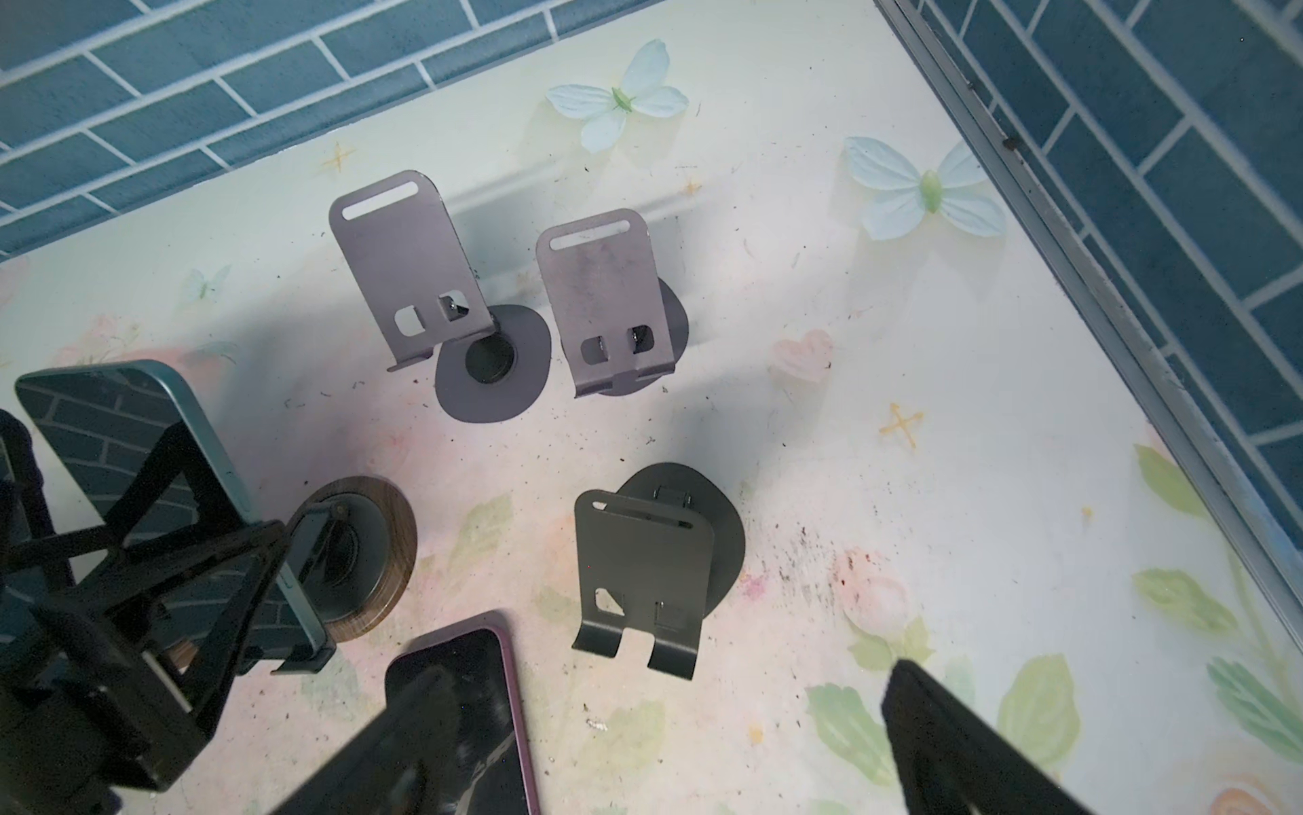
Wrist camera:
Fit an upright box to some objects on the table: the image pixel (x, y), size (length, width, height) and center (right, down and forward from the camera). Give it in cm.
- black metal phone stand: [657, 554], [9.7, 7.1, 8.8], [0.6, 6.6, 21.8] cm
- black metal phone stand: [400, 242], [8.4, 7.7, 10.5], [-11.8, -5.0, 27.4] cm
- black metal phone stand: [621, 328], [7.0, 6.8, 8.2], [-1.6, -4.4, 26.7] cm

